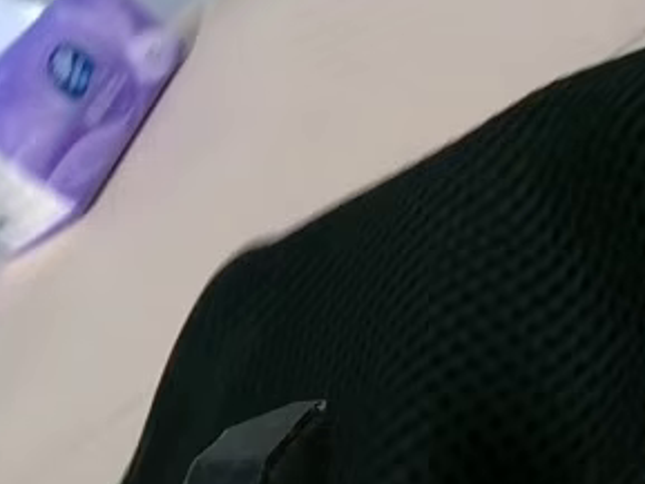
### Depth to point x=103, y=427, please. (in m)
approx. 0.279 m

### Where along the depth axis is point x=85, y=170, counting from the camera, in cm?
approx. 45.3 cm

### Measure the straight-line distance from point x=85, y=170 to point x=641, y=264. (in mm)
approx. 377 mm

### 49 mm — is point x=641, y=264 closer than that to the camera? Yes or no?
no

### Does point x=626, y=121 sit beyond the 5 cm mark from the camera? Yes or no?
yes

